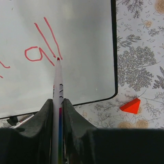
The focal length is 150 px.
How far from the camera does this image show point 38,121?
0.084 m

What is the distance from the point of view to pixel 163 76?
0.377 metres

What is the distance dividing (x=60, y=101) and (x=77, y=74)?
0.154 m

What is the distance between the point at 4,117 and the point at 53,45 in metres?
0.274

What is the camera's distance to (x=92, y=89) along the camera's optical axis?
320 mm

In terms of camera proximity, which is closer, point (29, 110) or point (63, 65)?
point (63, 65)

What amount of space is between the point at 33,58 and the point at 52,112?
0.144 m

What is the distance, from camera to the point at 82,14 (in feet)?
0.618

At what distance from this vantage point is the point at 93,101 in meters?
0.359

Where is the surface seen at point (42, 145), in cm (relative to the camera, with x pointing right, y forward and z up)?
(-1.7, 5.9, -2.7)

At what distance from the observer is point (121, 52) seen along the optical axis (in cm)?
37.2

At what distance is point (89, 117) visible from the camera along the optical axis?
39.1cm

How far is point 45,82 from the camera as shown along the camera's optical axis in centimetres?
28.2

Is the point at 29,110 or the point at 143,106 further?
the point at 143,106

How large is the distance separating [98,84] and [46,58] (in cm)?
12.5

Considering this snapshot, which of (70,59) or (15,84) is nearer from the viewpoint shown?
(70,59)

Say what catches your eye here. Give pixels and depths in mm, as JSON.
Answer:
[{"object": "red marker", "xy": [58, 78], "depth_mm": 145}]

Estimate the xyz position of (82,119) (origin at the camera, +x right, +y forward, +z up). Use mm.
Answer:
(0, 92, -23)
